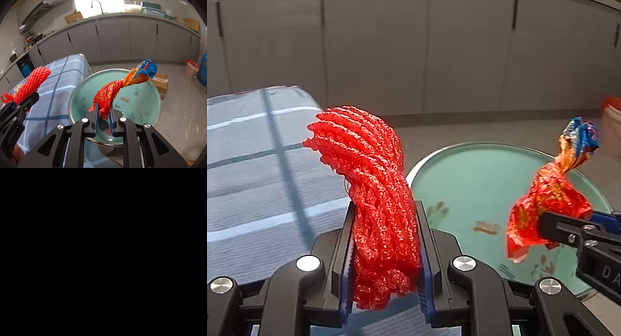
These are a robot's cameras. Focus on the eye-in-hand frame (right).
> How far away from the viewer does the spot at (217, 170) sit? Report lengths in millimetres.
Estimated at 252 millimetres.
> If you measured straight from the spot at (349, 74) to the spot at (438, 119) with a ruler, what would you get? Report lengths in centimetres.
Just about 46.7 centimetres.
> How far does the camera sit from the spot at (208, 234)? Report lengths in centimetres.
Somewhere near 18.7 centimetres.
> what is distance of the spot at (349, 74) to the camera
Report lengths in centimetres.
I'd estimate 111.2 centimetres.
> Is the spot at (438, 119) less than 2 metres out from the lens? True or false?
True.
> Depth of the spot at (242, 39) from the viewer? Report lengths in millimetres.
Looks like 904 millimetres.
